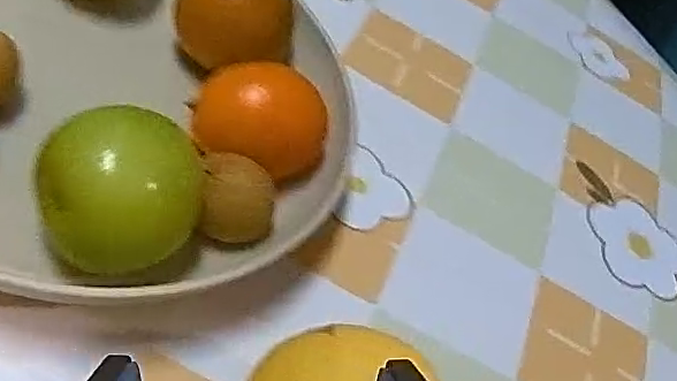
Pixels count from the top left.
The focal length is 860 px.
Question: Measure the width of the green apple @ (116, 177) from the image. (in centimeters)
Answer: About 4.5 cm

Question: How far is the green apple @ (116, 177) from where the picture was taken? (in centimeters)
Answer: About 22.1 cm

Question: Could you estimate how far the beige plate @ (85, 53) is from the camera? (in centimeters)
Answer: About 30.0 cm

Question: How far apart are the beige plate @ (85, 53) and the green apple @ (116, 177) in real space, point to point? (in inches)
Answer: About 3.7 in

